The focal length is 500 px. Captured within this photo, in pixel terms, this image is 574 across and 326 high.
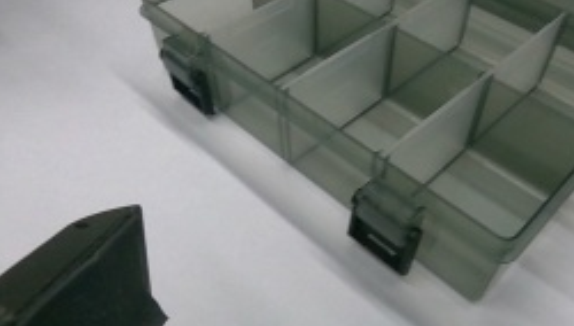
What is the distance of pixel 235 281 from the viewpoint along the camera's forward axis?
18.1 cm

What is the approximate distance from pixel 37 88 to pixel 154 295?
14.0 centimetres

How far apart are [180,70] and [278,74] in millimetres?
54

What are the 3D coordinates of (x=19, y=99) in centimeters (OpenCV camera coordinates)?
(-12.9, -3.0, 25.7)

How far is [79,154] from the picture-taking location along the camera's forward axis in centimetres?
22.9

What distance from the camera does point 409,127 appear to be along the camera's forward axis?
0.229 m

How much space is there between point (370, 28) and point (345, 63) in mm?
32

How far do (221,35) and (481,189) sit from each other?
127 mm

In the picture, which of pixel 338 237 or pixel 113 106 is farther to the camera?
pixel 113 106

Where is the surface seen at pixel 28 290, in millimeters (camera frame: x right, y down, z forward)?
(-32, 16, 64)

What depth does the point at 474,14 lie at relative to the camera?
25.3 centimetres

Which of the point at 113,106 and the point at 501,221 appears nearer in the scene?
the point at 501,221

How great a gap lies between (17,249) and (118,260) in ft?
0.454

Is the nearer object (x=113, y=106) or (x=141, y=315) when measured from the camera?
(x=141, y=315)

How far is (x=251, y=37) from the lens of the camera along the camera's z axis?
23.0cm

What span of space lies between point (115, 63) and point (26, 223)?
0.342 feet

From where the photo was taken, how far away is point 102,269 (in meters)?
0.076

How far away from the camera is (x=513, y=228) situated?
0.618 feet

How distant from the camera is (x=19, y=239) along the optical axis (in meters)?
0.199

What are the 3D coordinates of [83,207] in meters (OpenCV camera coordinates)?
(-0.081, 0.018, 0.208)

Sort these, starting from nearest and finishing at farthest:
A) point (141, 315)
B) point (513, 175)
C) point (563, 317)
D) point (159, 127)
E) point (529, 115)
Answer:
point (141, 315) < point (563, 317) < point (529, 115) < point (513, 175) < point (159, 127)

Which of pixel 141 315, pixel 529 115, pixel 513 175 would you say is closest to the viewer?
pixel 141 315

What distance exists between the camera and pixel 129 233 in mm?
85
